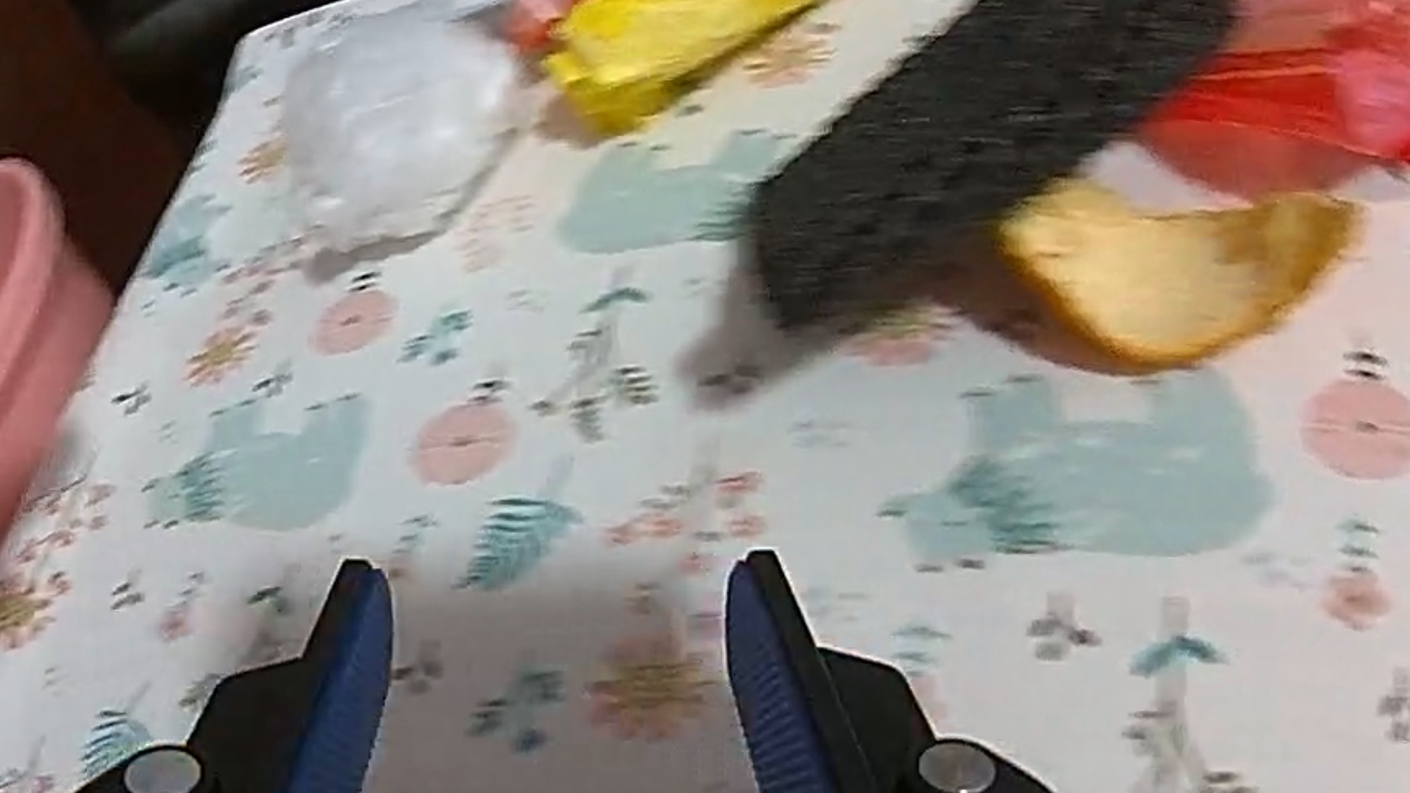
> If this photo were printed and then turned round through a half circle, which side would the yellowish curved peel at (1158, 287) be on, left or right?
left
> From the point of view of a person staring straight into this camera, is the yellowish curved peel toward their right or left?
left
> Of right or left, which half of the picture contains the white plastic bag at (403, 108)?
left
